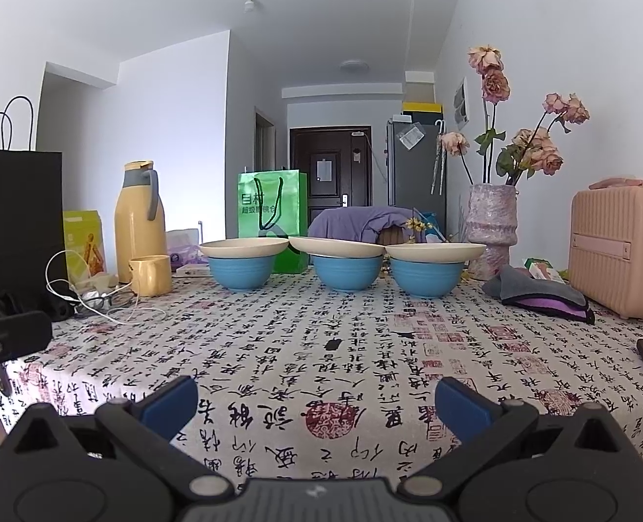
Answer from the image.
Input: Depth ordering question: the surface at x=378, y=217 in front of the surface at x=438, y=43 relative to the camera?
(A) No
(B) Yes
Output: (B) Yes
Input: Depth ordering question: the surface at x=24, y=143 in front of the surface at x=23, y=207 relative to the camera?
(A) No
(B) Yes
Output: (A) No
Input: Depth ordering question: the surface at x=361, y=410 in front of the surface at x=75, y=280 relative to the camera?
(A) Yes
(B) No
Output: (A) Yes
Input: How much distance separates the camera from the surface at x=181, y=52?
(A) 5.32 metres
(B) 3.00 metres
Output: (B) 3.00 metres
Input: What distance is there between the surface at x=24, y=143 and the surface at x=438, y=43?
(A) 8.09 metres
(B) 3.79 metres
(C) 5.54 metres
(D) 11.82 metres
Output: (B) 3.79 metres
